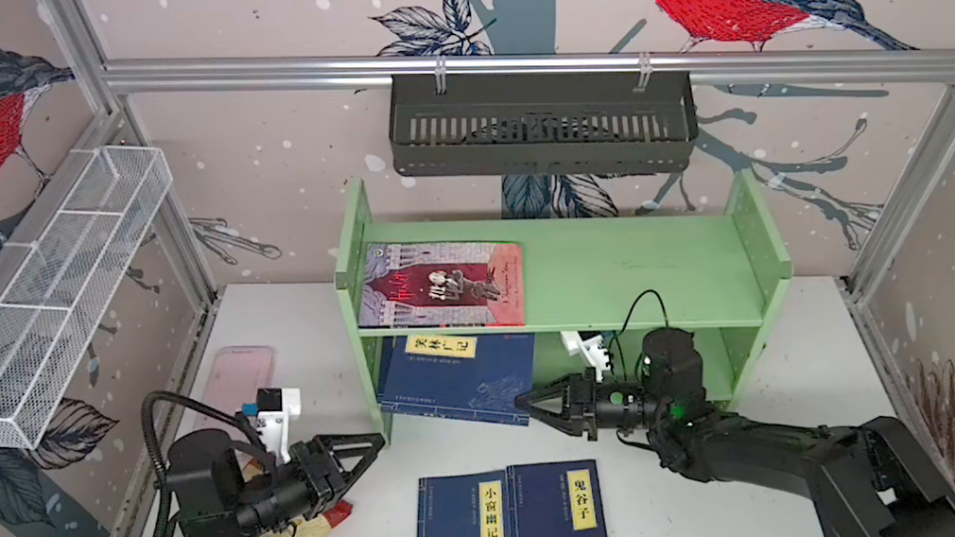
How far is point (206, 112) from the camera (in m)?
1.009
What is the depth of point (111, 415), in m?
0.994
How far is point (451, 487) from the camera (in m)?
0.962
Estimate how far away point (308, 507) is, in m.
0.725
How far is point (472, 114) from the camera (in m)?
0.960
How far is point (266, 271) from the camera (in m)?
1.233
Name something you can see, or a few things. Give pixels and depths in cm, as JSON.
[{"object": "pink Hamlet book", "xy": [405, 284], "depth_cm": 84.1}, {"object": "black hanging basket", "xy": [469, 129], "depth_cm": 107.2}, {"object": "white wire mesh basket", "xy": [0, 389], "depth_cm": 70.6}]
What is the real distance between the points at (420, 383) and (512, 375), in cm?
11.9
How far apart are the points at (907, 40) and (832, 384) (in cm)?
50.6
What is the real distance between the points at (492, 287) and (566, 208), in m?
0.383
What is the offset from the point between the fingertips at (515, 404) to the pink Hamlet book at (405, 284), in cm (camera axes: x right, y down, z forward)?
-13.6, -14.9, -2.1
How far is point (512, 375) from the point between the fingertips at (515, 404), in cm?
3.9
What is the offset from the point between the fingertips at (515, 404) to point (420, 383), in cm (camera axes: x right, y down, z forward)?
-12.2, -2.5, 1.9
